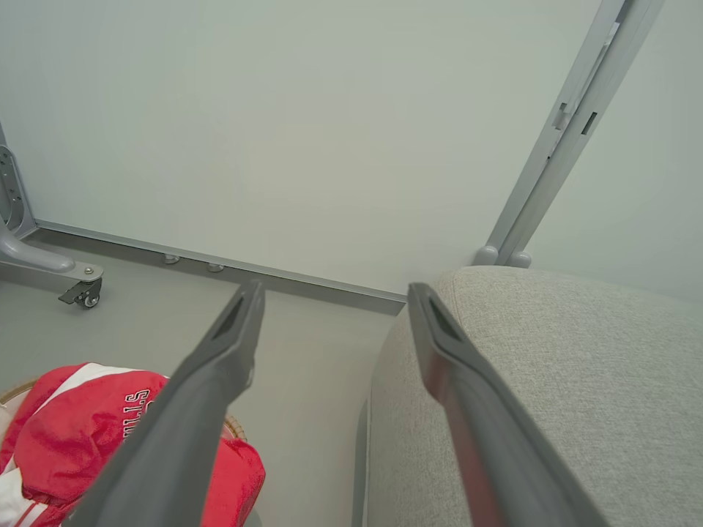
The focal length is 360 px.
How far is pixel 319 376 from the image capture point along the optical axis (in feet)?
2.194

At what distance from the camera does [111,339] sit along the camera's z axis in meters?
0.625

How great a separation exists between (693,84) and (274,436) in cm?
84.0

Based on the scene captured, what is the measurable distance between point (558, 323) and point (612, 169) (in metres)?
0.437

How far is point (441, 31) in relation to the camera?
531 mm

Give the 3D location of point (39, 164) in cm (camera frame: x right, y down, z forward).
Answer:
(-62.5, -20.0, 65.5)

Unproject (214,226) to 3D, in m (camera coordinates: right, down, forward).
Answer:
(-0.285, -0.077, 0.725)

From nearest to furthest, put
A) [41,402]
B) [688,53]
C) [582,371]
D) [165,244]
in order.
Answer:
[582,371]
[41,402]
[688,53]
[165,244]

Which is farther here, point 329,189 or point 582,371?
point 329,189

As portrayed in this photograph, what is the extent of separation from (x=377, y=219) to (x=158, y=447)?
66.0 centimetres

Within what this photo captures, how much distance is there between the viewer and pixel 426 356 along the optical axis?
89mm

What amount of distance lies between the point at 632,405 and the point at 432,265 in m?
0.492

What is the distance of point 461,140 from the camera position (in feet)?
2.027

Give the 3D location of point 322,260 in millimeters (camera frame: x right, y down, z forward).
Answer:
(-62, -6, 762)

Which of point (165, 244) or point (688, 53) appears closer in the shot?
point (688, 53)

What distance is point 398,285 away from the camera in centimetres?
79.0

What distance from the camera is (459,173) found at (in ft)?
2.131

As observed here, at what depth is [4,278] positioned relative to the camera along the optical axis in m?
0.680

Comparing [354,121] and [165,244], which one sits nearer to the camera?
[354,121]

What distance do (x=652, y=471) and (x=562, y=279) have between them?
23.4 centimetres

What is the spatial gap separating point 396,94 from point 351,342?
18.70 inches

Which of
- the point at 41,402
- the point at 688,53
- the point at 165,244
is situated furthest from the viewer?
the point at 165,244

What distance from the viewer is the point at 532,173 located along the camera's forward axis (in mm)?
648
